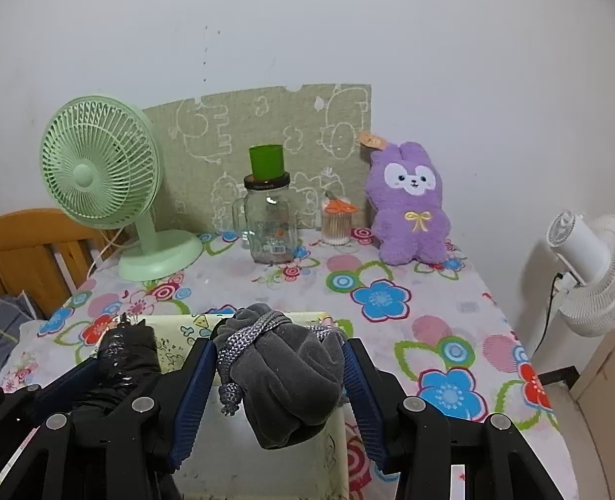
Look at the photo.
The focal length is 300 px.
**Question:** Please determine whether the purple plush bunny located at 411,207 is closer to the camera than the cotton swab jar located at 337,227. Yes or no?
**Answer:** Yes.

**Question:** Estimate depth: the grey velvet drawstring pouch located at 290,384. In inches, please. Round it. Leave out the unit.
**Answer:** 4

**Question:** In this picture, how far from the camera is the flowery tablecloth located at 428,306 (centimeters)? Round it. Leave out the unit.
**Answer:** 38

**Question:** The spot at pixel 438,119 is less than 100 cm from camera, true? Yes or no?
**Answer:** Yes.

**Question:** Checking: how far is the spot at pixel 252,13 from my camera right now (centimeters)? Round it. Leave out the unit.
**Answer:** 42

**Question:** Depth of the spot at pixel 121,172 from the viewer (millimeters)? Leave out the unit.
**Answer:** 343

